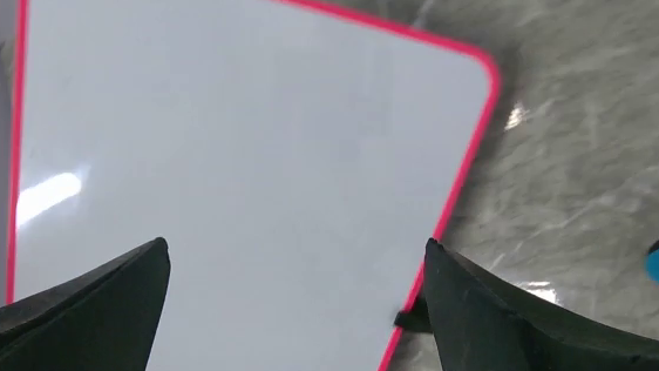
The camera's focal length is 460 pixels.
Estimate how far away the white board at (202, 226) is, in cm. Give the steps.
Real span ≈ 29.2 cm
Edge pixels: (15, 173), (411, 287)
Span in pixels = √((411 − 15)² + (287 − 173)²) = 412 px
Depth = focal length × real span / span in pixels = 460 × 29.2 / 412 = 32.6 cm
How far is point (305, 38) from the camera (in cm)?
27.7
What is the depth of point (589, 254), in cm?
28.3
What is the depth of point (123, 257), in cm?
12.6
